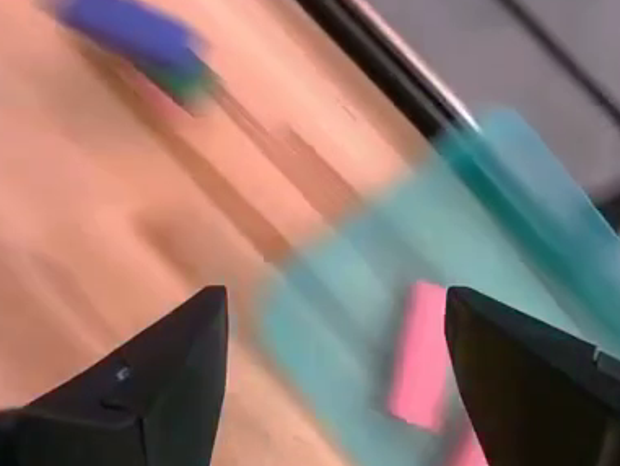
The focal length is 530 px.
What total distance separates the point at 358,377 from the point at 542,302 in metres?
0.14

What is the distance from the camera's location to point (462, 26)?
1523 mm

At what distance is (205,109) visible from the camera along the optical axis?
1.030ft

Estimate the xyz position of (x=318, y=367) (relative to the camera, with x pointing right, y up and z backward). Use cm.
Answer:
(0.4, -7.3, -29.1)

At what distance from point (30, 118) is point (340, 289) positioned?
0.640 ft

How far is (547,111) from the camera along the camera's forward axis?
1.54 m

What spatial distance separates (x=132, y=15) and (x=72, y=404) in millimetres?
254

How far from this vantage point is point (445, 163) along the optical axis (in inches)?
14.01

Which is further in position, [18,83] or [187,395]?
[18,83]

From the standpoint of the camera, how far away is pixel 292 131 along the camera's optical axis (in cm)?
32.8

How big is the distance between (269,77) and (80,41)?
0.11 metres

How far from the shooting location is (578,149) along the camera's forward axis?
1534 millimetres

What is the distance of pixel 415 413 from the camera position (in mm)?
299

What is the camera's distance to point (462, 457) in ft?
0.98

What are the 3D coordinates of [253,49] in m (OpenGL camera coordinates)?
(-0.037, 0.117, -0.336)

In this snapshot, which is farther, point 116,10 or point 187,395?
point 116,10

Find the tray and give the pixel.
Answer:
[352, 302]

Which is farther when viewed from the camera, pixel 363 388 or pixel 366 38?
pixel 366 38
